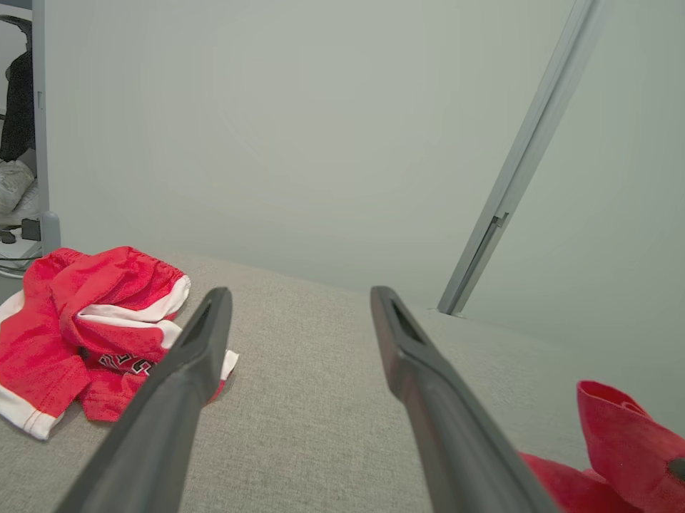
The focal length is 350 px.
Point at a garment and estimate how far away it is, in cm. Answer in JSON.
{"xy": [69, 344], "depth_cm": 26.3}
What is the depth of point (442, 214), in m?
0.74
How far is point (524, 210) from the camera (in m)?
0.74
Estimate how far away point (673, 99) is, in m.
0.62
